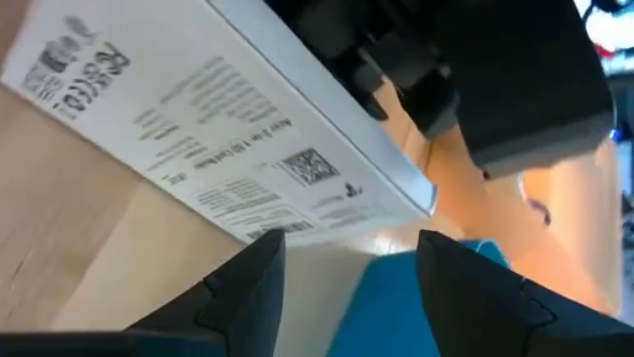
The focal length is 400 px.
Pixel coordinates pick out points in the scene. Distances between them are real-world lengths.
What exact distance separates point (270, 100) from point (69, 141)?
0.081 meters

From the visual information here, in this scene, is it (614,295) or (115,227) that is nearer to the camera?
(115,227)

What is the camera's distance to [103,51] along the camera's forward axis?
0.103 meters

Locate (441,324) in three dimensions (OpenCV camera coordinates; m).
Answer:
(0.028, 0.033, 0.090)

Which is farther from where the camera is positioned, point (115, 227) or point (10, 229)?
point (115, 227)

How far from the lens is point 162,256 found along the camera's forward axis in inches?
6.05

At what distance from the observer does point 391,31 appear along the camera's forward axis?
11.8 centimetres

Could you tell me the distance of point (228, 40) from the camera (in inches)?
3.57

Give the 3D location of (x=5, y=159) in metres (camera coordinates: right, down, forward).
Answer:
(-0.097, -0.006, 0.125)

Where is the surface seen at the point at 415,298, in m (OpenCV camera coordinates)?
(0.049, 0.059, 0.196)

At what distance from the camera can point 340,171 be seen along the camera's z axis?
4.59 inches

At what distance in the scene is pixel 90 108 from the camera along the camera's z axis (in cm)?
12.4

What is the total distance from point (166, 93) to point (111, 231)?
0.062 m

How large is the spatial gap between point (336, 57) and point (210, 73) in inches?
1.66

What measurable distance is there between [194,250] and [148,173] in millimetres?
36

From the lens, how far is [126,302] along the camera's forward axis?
5.62 inches

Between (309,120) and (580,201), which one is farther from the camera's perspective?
(580,201)

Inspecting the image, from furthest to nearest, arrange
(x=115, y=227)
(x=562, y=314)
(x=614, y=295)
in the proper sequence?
(x=614, y=295)
(x=115, y=227)
(x=562, y=314)

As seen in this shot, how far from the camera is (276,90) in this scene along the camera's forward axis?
0.324ft

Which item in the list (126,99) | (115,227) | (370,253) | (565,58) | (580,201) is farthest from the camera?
(580,201)

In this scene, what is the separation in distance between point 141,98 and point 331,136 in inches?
2.18

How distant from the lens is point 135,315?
144mm

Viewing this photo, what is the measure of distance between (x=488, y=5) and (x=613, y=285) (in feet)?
1.293
